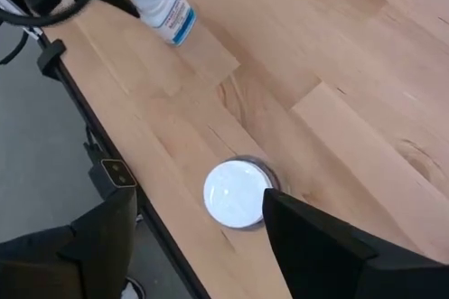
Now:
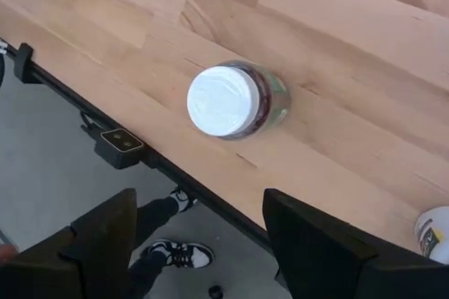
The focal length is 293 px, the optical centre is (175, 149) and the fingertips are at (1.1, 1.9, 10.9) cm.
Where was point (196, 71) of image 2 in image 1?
[215, 143]
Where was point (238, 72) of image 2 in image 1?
[261, 174]
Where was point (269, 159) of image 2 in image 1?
[250, 248]
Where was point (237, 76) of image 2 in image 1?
[261, 179]
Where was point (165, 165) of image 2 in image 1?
[148, 211]
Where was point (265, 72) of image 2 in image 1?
[276, 171]
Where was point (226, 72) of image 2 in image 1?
[252, 171]
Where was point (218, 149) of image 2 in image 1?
[205, 219]
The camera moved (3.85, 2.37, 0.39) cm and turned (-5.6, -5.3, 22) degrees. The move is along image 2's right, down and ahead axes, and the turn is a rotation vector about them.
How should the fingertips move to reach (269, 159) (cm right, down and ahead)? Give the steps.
Same point in image 1: (250, 248)
Lens distortion: small
With the camera's turn undone = (250, 248) rotated by (5.6, 5.3, -22) degrees = (304, 180)
Shift in x = 304 − 269 = 35 px
Pixels from centre = 304 − 175 = 129 px
Depth = (focal length × move right − pixels from centre × move ahead) / shift = (293 × 3.85 − 129 × 0.39) / 35 = (1128.05 − 50.31) / 35 = 1077.74 / 35 = 30.8 cm
Right of the camera = (x − centre x) × depth / focal length = (269 − 175) × 30.8 / 293 = 9.9 cm
Down from the camera = (y − centre y) × depth / focal length = (159 − 149) × 30.8 / 293 = 1.1 cm
Offset = (right, down, depth) − fingertips = (9.9, 1.1, 30.8) − (1.1, 1.9, 10.9) = (8.8, -0.8, 19.9) cm
Between the fingers? no
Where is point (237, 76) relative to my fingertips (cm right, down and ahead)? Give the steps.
Same point in image 1: (261, 179)
Lens distortion: small
With the camera's turn undone = (261, 179) rotated by (5.6, 5.3, -22) degrees = (290, 111)
Shift in x = 290 − 237 = 53 px
Pixels from centre = 290 − 175 = 115 px
Depth = (focal length × move right − pixels from centre × move ahead) / shift = (293 × 3.85 − 115 × 0.39) / 53 = (1128.05 − 44.85) / 53 = 1083.2 / 53 = 20.4 cm
Right of the camera = (x − centre x) × depth / focal length = (237 − 175) × 20.4 / 293 = 4.3 cm
Down from the camera = (y − centre y) × depth / focal length = (76 − 149) × 20.4 / 293 = -5.1 cm
Offset = (right, down, depth) − fingertips = (4.3, -5.1, 20.4) − (1.1, 1.9, 10.9) = (3.2, -7.0, 9.5) cm
Between the fingers? no
